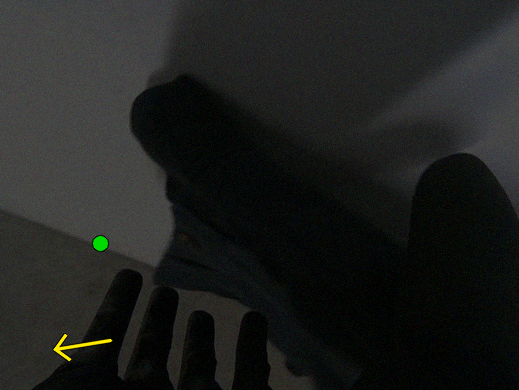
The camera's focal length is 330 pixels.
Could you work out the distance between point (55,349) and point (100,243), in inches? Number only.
7.0
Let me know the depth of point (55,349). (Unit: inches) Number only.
20.3
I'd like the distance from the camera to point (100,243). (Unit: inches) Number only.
22.3
